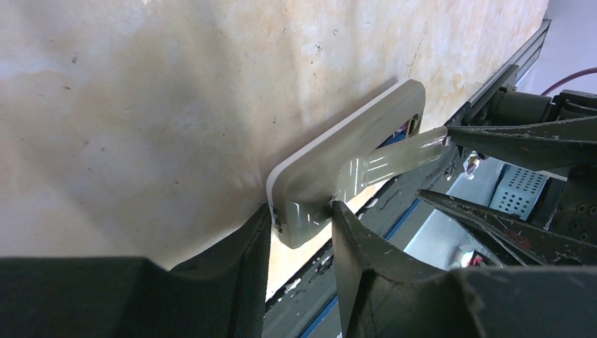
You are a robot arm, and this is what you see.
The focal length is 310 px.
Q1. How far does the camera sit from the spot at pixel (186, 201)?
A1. Around 115 millimeters.

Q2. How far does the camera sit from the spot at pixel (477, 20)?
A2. Around 281 millimeters.

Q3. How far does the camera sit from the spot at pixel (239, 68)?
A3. Around 112 millimeters.

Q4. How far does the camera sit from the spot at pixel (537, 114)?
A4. Around 366 millimeters.

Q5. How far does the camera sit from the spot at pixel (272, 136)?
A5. Around 137 millimeters.

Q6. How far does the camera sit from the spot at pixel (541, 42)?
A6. Around 581 millimeters.

